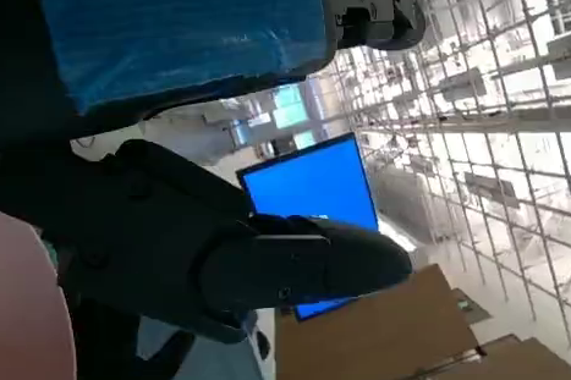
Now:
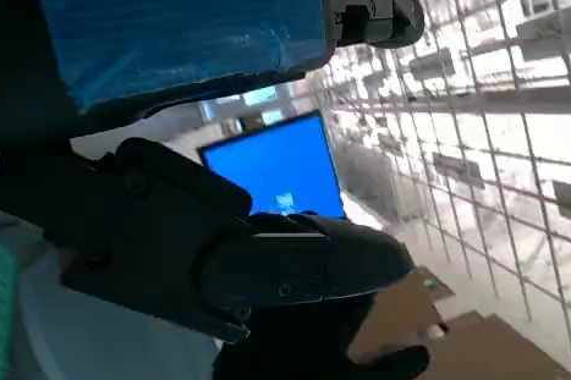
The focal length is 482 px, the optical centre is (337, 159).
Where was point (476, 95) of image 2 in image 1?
[508, 114]
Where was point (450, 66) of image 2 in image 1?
[481, 86]
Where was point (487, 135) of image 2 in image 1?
[520, 153]
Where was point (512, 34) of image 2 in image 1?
[543, 52]
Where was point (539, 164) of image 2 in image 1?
out of view
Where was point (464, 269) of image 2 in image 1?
[500, 291]
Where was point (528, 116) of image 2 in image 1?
[563, 135]
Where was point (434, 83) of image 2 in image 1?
[465, 103]
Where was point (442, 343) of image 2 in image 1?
[479, 368]
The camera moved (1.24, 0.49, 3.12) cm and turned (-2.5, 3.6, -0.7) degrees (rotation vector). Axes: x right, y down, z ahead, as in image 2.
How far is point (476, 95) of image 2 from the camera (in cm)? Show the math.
In image 1: (508, 114)
Lens distortion: small
With the camera's turn undone = (508, 114) rotated by (2.5, -3.6, 0.7) degrees = (476, 96)
Parallax in y = 96 - 95 = 1 px, too small to triangulate
Depth by eye ≈ 436.6 cm
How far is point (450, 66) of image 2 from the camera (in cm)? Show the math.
In image 1: (481, 86)
Lens distortion: small
With the camera's turn undone = (481, 86) rotated by (2.5, -3.6, 0.7) degrees = (451, 67)
Parallax in x = 451 - 450 = 1 px, too small to triangulate
Depth by eye ≈ 462.9 cm
